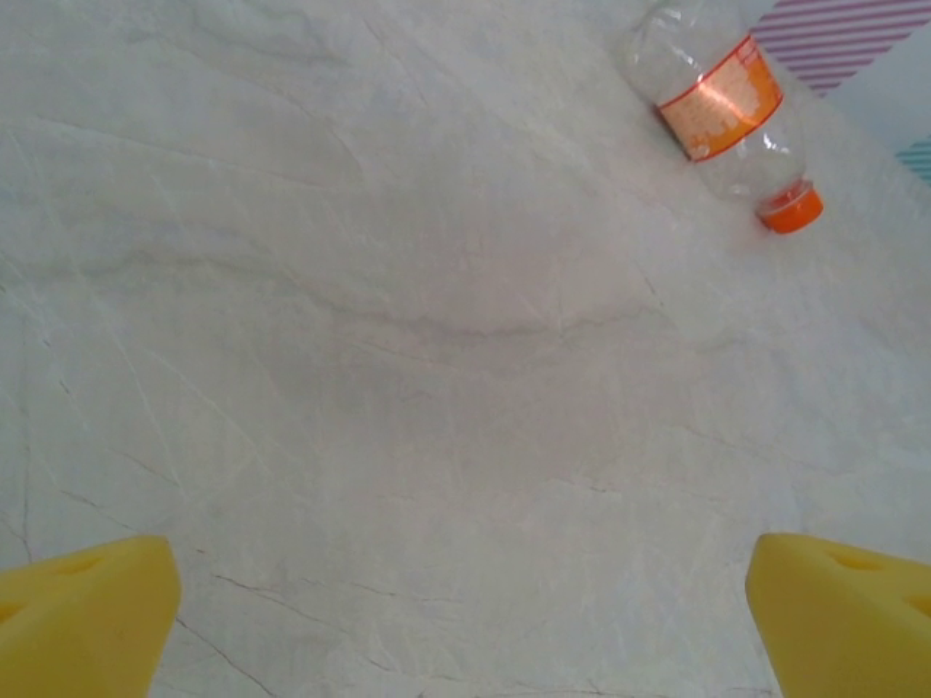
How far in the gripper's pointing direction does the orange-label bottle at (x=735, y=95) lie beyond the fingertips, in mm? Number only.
264
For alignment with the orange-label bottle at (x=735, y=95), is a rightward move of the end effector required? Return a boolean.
true
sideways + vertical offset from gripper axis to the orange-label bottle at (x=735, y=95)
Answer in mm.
149 to the right, 62 up
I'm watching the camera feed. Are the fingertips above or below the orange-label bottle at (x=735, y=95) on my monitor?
below
